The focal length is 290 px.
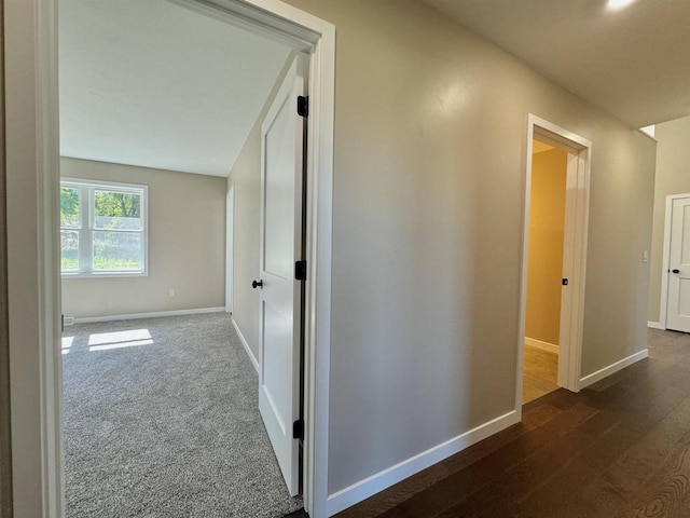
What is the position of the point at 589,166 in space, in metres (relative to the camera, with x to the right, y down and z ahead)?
(2.06, -0.78, 2.41)

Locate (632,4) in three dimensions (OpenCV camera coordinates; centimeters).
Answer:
(145, -128, 145)

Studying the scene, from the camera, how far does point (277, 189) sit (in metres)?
1.68

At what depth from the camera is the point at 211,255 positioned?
5.28m

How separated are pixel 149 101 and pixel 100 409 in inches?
97.4

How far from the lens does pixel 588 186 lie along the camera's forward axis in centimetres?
242

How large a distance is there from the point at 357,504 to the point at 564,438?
1467 mm

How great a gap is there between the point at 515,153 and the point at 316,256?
1.58 meters

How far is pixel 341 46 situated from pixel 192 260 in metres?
4.82

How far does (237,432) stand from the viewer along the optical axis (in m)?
1.87

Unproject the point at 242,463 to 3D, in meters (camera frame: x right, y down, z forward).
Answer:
(-0.58, 1.14, 1.60)

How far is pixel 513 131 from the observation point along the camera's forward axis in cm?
189

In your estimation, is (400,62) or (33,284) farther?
(400,62)

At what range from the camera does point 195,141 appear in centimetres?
345

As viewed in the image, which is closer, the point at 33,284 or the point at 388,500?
the point at 33,284

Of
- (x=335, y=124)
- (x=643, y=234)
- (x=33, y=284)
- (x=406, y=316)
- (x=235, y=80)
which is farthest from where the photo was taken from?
(x=643, y=234)

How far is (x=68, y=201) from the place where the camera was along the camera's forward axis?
423cm

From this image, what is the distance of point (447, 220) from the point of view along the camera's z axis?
1633mm

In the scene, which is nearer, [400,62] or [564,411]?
[400,62]

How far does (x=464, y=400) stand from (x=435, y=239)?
1.02 m

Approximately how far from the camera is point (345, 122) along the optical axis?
1.29 metres

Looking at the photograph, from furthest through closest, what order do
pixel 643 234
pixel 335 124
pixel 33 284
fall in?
1. pixel 643 234
2. pixel 335 124
3. pixel 33 284

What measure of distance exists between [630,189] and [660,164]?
283 cm
